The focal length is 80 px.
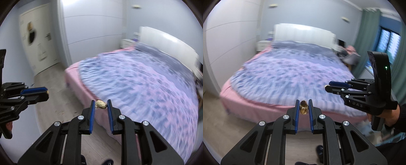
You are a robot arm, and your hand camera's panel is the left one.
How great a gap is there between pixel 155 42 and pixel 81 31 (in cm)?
175.1

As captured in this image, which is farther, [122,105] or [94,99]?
[94,99]

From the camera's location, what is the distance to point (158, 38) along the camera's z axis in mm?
1239

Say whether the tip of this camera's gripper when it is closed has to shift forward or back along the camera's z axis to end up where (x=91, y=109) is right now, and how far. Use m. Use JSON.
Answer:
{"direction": "back", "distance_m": 0.035}

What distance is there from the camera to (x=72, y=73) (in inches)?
31.67

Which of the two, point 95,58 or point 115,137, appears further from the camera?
point 95,58

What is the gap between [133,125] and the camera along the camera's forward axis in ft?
0.212

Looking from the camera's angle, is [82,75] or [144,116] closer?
[144,116]

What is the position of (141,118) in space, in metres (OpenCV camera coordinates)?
(0.255, 0.216, 0.385)

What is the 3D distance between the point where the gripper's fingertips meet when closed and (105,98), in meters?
0.385

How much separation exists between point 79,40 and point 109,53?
0.681 meters

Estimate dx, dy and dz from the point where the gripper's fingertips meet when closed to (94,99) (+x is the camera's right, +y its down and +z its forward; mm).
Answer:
(-43, 85, 423)

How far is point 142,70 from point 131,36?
1.727 meters

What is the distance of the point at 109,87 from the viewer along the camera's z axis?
0.606 meters

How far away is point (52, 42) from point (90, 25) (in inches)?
47.11

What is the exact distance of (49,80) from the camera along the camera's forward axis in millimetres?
1449

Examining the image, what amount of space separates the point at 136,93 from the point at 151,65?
64.6 cm

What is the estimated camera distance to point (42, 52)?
60.85 inches

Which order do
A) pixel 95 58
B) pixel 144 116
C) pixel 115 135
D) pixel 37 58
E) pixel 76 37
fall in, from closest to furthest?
1. pixel 144 116
2. pixel 115 135
3. pixel 95 58
4. pixel 76 37
5. pixel 37 58

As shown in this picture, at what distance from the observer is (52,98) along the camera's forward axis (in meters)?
1.104

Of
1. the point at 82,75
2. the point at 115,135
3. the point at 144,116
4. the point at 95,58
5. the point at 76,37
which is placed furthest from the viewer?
the point at 76,37

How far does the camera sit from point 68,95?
1.159 m

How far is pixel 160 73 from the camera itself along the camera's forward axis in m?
0.781

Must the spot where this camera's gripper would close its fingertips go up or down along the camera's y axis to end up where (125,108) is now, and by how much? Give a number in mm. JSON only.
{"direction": "down", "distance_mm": 120}

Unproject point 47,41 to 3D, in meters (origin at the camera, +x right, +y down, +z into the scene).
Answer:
(-1.432, -1.117, 1.505)

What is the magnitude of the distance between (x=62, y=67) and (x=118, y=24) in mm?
1943

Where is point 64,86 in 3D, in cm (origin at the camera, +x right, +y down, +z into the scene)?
(-67.2, 5.5, 132.1)
